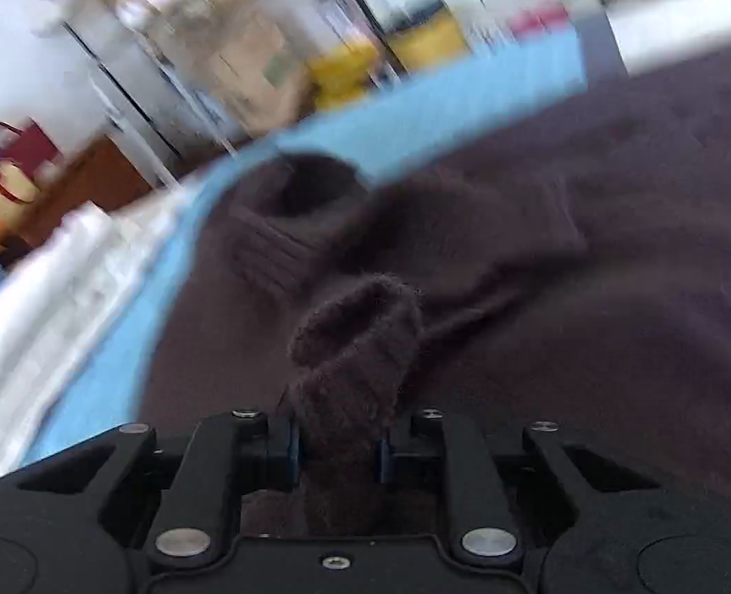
- How far is the surface at 282,0 from the light blue sheet at pixel 412,114?
- About 1.57 metres.
- distance camera the light blue sheet at pixel 412,114
- About 0.47 metres.
- The surface at 30,415 or the surface at 528,9: which one is nearer the camera?
- The surface at 30,415.
- Which has more distance from the camera: the surface at 262,37 or the surface at 403,448?
- The surface at 262,37.
- Estimate depth: the surface at 282,0.
- About 1.69 metres.
- What depth would a depth sensor at the camera report for the surface at 96,40?
- About 1.71 metres.
